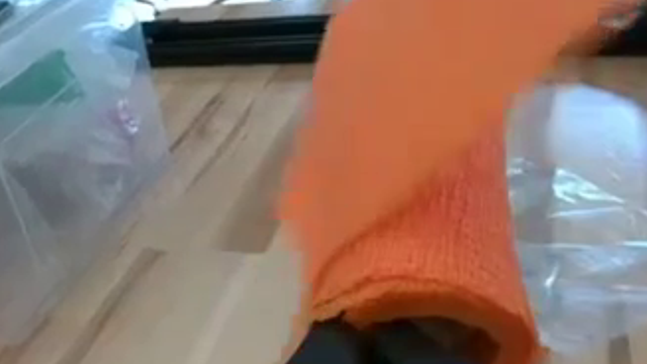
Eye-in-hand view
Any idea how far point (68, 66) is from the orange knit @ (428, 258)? 33.9 centimetres
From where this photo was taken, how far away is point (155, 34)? 72.4 centimetres
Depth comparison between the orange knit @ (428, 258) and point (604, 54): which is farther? point (604, 54)
